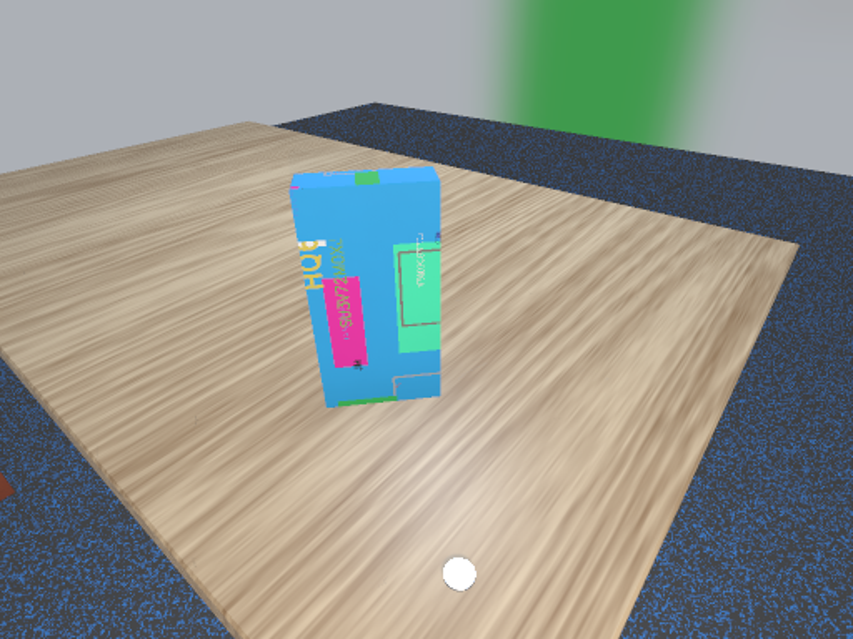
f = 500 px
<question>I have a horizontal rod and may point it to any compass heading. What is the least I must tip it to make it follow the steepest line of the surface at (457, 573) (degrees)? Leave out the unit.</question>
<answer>0</answer>
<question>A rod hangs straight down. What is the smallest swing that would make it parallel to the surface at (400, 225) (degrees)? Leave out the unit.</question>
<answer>0</answer>
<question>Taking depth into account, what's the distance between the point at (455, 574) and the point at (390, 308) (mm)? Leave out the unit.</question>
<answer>172</answer>
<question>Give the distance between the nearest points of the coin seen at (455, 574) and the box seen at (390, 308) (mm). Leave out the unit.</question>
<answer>138</answer>
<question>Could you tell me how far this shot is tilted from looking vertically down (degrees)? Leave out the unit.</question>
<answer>56</answer>
